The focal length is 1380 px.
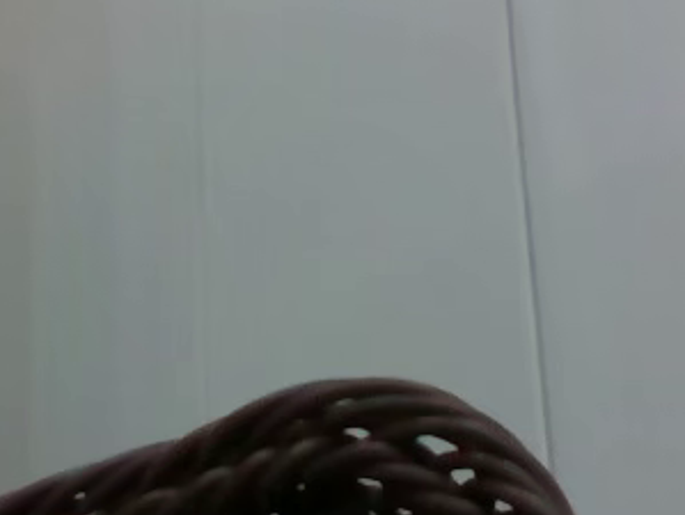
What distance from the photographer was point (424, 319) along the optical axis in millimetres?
807

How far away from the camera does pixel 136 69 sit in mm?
1178

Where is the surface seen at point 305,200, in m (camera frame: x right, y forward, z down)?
(-0.025, 0.930, -0.038)

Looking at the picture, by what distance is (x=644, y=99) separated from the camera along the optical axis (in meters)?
0.69

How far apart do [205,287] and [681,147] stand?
1.494 feet

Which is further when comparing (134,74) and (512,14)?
(134,74)

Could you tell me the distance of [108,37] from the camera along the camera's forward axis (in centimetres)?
123.3

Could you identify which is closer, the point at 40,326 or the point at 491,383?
the point at 491,383

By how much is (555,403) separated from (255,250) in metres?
0.33

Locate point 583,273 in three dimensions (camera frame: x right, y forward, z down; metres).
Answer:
(0.122, 0.707, 0.008)

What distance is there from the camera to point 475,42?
804 mm

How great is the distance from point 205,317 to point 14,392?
37.2 cm

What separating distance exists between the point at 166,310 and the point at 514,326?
40.7 cm

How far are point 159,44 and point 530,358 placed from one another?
54.1cm

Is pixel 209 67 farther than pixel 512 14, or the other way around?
pixel 209 67

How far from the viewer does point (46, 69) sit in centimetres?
134.9

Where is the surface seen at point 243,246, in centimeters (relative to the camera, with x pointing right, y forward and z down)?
(-7.1, 99.2, -0.8)

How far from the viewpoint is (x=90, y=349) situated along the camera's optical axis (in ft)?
3.90

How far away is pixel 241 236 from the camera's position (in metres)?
0.99

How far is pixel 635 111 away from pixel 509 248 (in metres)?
0.11

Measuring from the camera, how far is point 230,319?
0.99 meters
